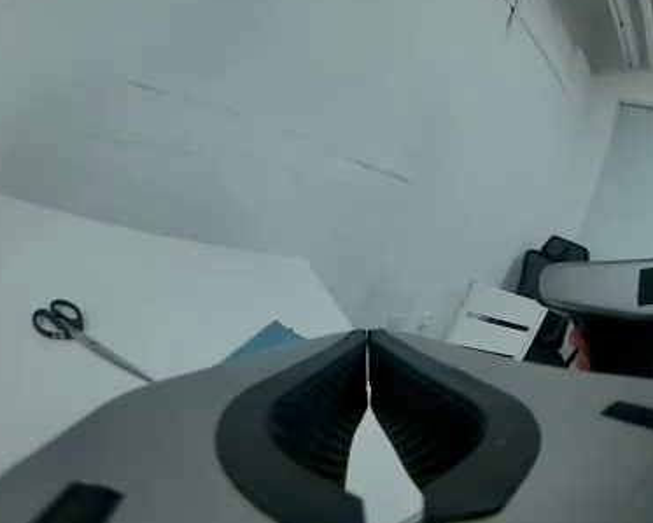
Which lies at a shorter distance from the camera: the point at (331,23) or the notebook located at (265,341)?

The notebook located at (265,341) is nearer the lens.

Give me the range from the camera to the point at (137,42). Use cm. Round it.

Roughly 48 centimeters from the viewpoint.

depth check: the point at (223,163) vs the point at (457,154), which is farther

The point at (457,154) is deeper.

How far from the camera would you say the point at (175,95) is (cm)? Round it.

That's 59 centimeters.

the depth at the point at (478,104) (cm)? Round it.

Around 95 centimeters.

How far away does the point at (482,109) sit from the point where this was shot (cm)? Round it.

Approximately 97 centimeters.

